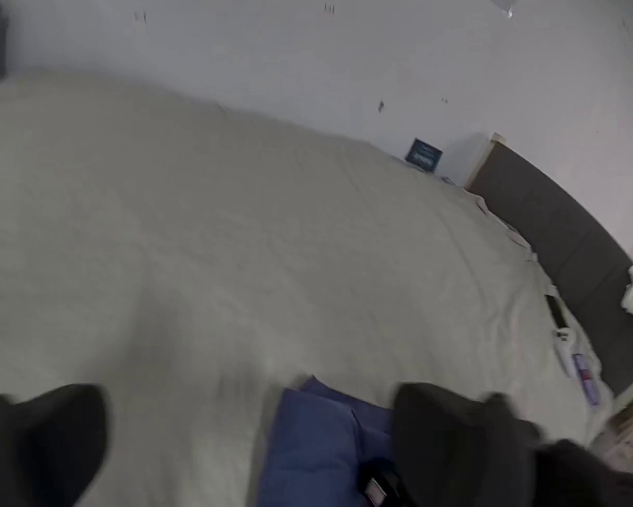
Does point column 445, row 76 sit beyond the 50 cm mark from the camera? Yes.
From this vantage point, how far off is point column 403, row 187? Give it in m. 0.869 m.
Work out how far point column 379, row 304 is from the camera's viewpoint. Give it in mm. 401 mm.
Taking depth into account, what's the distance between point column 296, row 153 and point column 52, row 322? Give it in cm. 64.6 cm.
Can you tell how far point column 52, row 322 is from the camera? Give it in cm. 17.5 cm.
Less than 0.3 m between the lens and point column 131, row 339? Yes.
